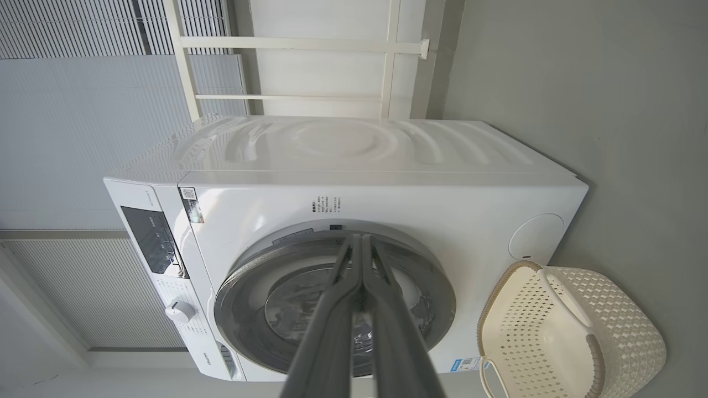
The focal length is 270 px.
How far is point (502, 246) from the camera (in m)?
0.485
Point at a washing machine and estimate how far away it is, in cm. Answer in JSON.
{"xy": [244, 199], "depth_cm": 40.8}
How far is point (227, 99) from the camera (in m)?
1.089
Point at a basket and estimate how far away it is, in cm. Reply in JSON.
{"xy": [571, 341], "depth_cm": 51.1}
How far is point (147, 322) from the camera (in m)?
1.697
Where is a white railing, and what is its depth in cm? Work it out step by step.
Location: (387, 46)
Opposite edges: (176, 60), (394, 60)
Span in pixels = 394 - 176 = 218 px
Real span: about 76.6 cm
Depth = focal length * real span / span in pixels = 270 * 76.6 / 218 = 94.9 cm
